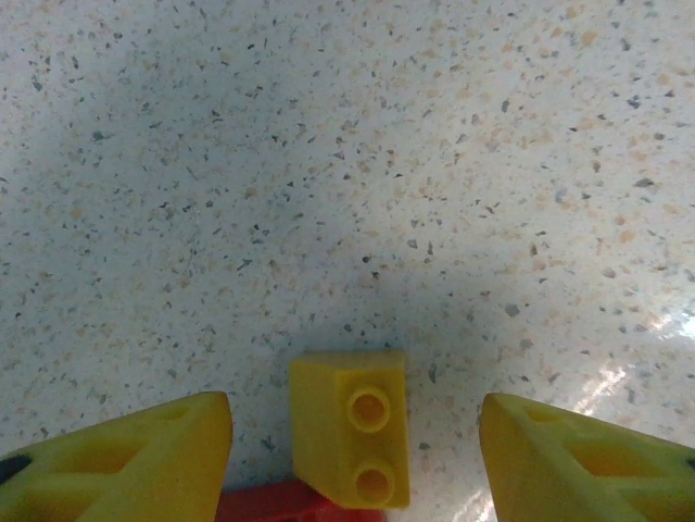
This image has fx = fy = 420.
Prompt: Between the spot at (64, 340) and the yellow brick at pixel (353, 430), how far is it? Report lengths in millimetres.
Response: approx 106 millimetres

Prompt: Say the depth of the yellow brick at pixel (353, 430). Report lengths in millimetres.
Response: 98 millimetres from the camera.

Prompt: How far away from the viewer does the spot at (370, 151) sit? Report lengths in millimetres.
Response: Roughly 128 millimetres.

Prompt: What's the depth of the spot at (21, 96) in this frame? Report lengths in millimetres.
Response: Somewhere near 147 millimetres.

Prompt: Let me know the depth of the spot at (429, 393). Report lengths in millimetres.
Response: Around 122 millimetres.

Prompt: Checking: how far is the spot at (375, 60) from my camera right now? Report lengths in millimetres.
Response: It's roughly 129 millimetres from the lens.

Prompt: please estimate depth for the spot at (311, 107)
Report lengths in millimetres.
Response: I'd say 131 millimetres.

